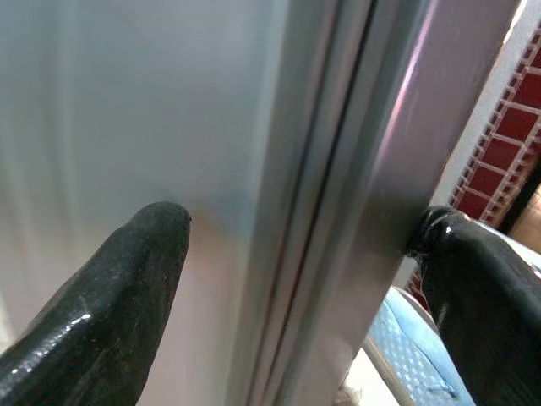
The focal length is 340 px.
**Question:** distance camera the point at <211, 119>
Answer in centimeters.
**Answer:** 9.3

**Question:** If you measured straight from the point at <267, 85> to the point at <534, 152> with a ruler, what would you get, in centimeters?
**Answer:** 60.1

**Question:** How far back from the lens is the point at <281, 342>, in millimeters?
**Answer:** 111

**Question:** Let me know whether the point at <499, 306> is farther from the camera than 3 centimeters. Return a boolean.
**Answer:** True

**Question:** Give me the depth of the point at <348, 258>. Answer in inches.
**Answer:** 3.4

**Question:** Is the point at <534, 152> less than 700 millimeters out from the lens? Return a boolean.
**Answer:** True

